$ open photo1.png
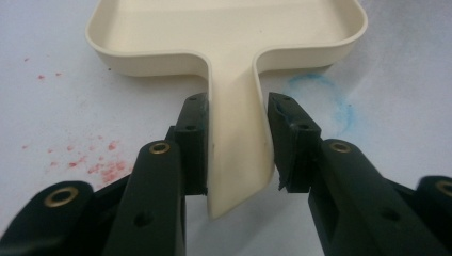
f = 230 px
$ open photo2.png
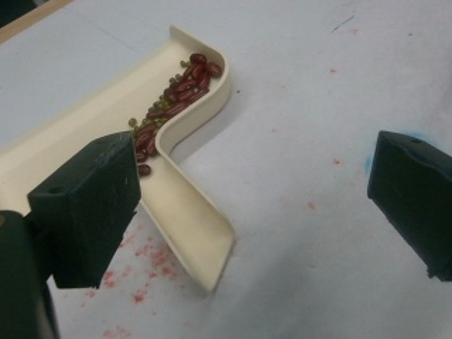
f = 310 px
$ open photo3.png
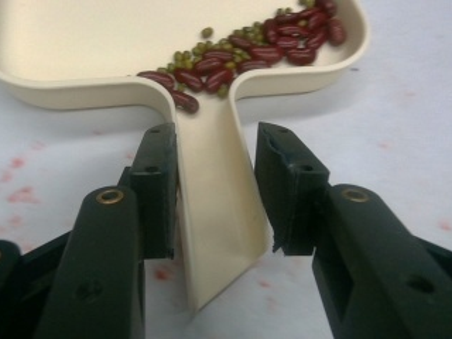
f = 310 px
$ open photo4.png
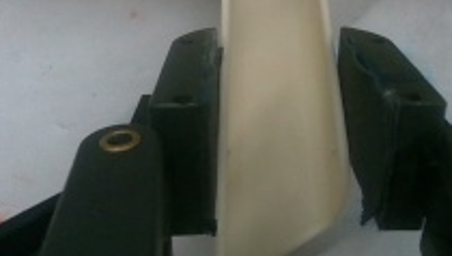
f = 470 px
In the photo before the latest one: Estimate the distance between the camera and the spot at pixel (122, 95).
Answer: Approximately 12.0 centimeters.
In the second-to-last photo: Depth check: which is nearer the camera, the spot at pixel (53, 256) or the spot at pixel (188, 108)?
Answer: The spot at pixel (53, 256) is nearer the lens.
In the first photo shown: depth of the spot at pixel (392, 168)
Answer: It's about 13.2 centimeters away.
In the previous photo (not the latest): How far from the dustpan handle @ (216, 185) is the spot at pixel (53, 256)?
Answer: roughly 6.5 centimeters
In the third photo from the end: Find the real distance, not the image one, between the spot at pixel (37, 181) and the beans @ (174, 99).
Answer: approx 10.6 centimeters
